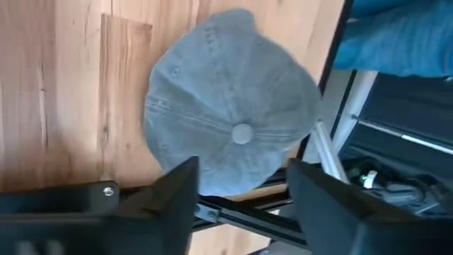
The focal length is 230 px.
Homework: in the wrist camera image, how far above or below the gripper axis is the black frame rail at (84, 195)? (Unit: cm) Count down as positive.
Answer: 8.2
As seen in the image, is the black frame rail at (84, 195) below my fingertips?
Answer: yes
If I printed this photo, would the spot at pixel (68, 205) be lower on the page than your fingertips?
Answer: yes
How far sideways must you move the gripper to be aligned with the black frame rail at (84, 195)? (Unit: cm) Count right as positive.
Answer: -15.2
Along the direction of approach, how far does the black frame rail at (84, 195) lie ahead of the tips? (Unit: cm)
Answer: 9.1
